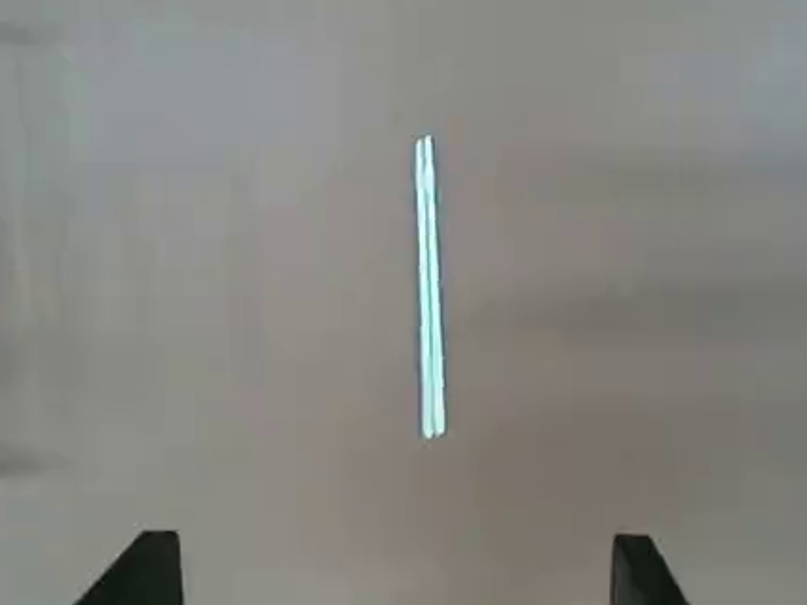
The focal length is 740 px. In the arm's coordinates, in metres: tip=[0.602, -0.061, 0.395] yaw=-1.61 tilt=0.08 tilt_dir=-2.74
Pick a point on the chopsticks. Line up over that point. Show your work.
Chopsticks: pixel (428, 287)
Going straight down, the gripper lands at: (419, 267)
Offset right in the image ≈ 0.007 m
Offset up in the image ≈ -0.016 m
Image right, in the arm's axes = (cos(yaw), sin(yaw)) = (cos(-1.61), sin(-1.61)) = (-0.039, -0.999)
Image up, in the arm's axes = (-sin(yaw), cos(yaw)) = (0.999, -0.039)
Move = offset right × image right + offset up × image up = 0.007 × (-0.039, -0.999) + (-0.016) × (0.999, -0.039) = (-0.016, -0.006) m
Goal = tip + move = (0.602, -0.061) + (-0.016, -0.006) = (0.586, -0.067) m
Length of the move = √((-0.016)² + (-0.006)²) = 0.017 m
Lined up to begin with (within 0.02 m)? 0.017 < 0.02, so yes
